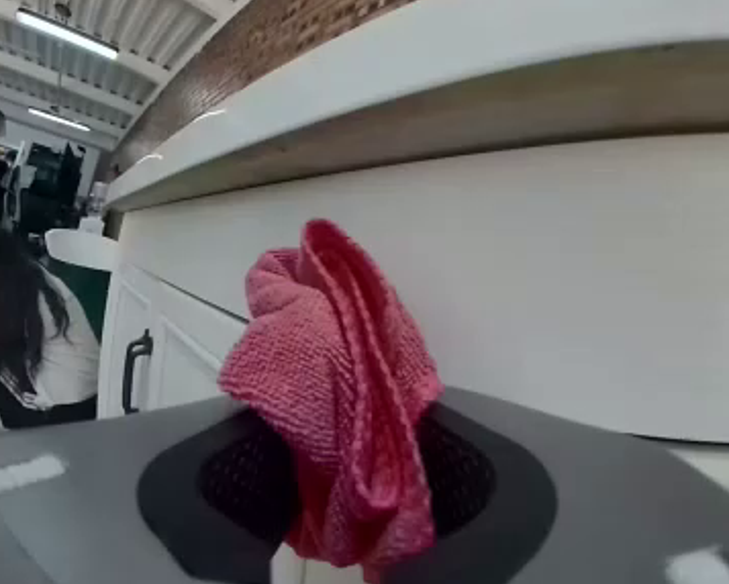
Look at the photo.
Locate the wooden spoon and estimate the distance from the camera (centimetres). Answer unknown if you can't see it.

unknown

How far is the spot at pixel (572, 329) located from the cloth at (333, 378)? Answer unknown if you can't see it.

7.4 cm

